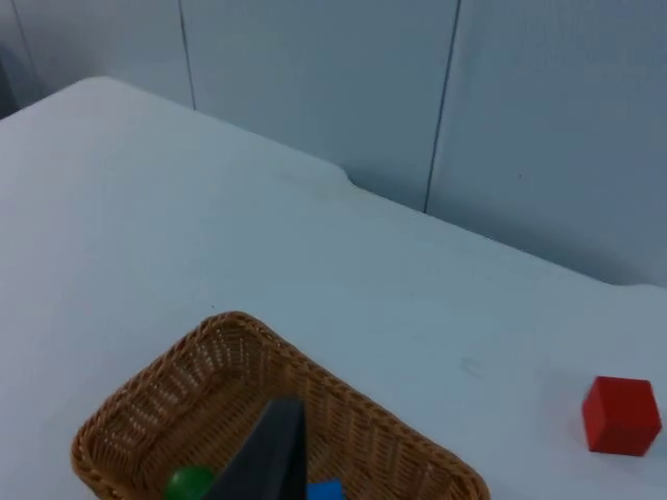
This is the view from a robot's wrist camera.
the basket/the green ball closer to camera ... The green ball
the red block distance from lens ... 0.547 m
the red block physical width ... 0.066 m
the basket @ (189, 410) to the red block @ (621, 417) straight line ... 0.376 m
